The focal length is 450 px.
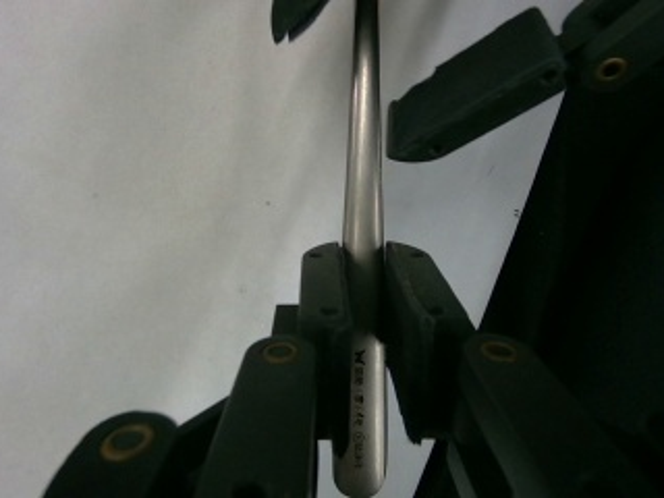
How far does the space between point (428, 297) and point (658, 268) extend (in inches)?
7.60

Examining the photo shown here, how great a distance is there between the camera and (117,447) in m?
0.053

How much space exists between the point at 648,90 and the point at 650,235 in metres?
0.070

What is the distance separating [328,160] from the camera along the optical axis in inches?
6.25

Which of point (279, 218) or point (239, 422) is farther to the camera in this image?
point (279, 218)

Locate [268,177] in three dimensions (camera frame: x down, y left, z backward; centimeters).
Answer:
(-2.5, 2.2, -15.5)

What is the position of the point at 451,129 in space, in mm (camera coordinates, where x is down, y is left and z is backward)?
(-27, -27, -103)

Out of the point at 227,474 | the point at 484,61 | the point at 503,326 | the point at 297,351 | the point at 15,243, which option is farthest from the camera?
the point at 503,326

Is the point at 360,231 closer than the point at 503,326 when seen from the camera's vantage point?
Yes

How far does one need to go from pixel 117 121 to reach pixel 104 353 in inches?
3.01

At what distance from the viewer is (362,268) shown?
0.292 feet

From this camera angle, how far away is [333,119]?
0.520 ft

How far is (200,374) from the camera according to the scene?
0.153 meters

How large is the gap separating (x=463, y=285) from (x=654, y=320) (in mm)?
113

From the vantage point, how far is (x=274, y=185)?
0.156m

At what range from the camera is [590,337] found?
0.709ft

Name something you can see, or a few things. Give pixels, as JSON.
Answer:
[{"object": "fork", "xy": [364, 156]}]

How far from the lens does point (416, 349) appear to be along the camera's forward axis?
0.074 m
